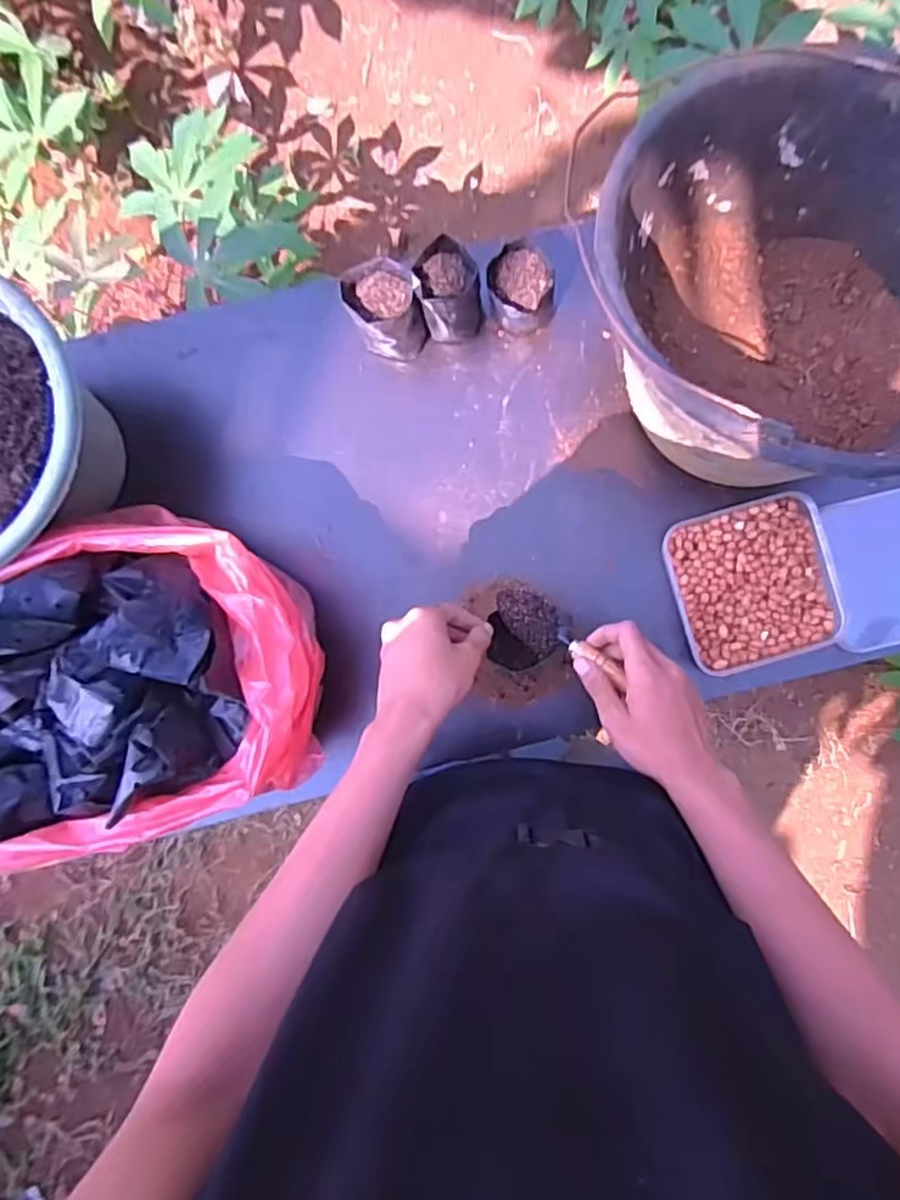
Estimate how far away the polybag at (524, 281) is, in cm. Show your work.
Opposite edges: (520, 240), (520, 334)
Real size ~ 9.0 cm
Apparent size = 334 - 240 = 94 px
Focal length ~ 680 px
Distance = focal length * real size / apparent size = 680 * 9.0 / 94 = 65.1 cm
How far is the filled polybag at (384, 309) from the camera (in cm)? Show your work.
Opposite edges: (370, 259), (397, 361)
Real size ~ 10.0 cm
Apparent size = sqrt((397 - 370)**2 + (361 - 259)**2) = 106 px
Distance = focal length * real size / apparent size = 680 * 10.0 / 106 = 64.2 cm
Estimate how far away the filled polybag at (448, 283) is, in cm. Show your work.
Opposite edges: (439, 235), (462, 343)
Real size ~ 10.4 cm
Apparent size = sqrt((462 - 439)**2 + (343 - 235)**2) = 110 px
Distance = focal length * real size / apparent size = 680 * 10.4 / 110 = 64.3 cm
